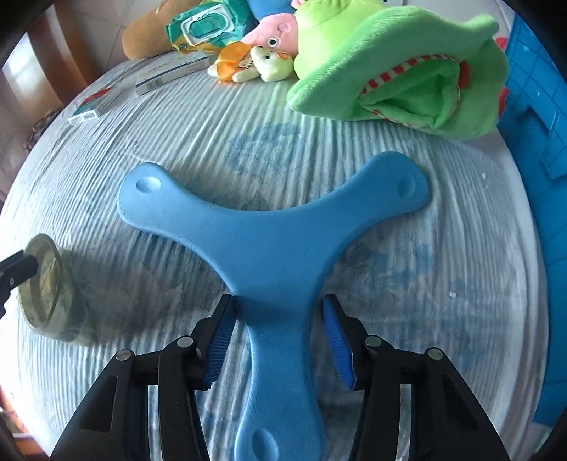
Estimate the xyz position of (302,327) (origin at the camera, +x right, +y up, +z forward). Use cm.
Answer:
(1.3, -4.7, 11.5)

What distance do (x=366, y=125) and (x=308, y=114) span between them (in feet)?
0.249

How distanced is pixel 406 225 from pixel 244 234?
0.117 meters

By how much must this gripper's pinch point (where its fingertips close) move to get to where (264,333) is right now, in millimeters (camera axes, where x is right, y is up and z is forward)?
(-9, -14, -15)

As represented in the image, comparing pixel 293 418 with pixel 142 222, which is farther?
pixel 142 222

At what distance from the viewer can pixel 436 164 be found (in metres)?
0.166

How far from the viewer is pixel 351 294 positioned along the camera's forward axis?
128mm

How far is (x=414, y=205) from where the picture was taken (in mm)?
143

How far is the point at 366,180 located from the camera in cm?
14.4

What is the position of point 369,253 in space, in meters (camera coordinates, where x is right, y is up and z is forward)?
(0.060, -0.007, 0.137)

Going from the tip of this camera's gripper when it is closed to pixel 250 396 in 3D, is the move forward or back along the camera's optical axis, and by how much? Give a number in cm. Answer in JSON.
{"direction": "back", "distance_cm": 2.7}

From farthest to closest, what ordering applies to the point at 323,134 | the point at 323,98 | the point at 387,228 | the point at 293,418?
1. the point at 323,134
2. the point at 387,228
3. the point at 323,98
4. the point at 293,418

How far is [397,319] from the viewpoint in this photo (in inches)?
4.76

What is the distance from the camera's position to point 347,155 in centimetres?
16.7

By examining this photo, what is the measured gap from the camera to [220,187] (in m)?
0.158

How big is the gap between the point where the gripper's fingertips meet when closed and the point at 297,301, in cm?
1.4

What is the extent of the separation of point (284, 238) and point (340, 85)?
10.6cm

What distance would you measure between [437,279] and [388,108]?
146 mm

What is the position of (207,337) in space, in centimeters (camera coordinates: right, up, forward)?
(-2.9, -3.8, 7.9)

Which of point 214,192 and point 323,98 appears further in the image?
point 214,192

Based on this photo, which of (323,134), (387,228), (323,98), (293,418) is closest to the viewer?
(293,418)

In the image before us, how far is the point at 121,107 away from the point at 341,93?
32.5 centimetres

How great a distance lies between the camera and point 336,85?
10.9 centimetres

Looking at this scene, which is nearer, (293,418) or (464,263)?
(293,418)

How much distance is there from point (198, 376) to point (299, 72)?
0.260 m

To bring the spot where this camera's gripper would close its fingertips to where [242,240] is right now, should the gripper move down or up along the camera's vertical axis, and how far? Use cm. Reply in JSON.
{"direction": "up", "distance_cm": 3.8}

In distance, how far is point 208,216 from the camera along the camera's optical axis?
0.452 ft
